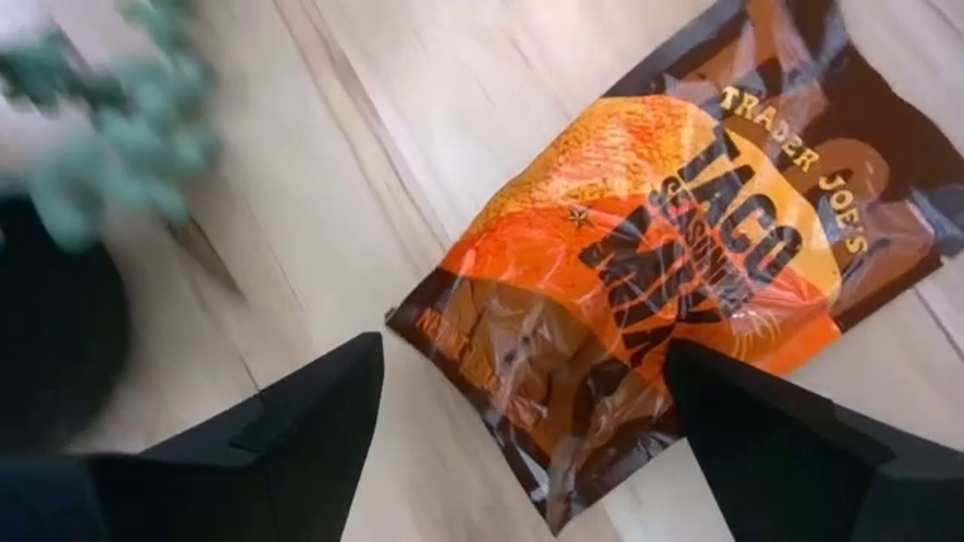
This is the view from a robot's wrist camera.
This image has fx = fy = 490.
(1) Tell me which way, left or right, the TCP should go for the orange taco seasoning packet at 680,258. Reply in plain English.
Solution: With respect to the fingers, the orange taco seasoning packet at 680,258 is located on the right.
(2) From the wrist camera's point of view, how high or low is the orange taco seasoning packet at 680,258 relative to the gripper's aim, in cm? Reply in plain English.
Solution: The end-effector-frame vertical offset from the gripper line to the orange taco seasoning packet at 680,258 comes out to 2.3 centimetres up.
